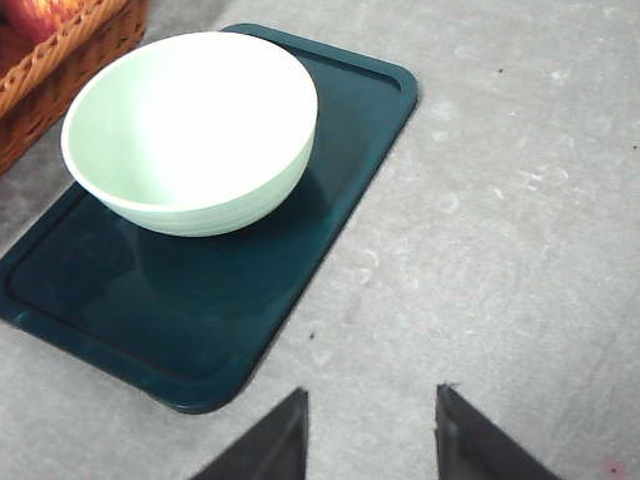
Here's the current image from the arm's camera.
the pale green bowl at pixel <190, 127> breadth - 13 centimetres
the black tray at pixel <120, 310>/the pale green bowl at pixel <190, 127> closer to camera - The black tray
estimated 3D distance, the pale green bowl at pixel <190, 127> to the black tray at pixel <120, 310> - 12 centimetres
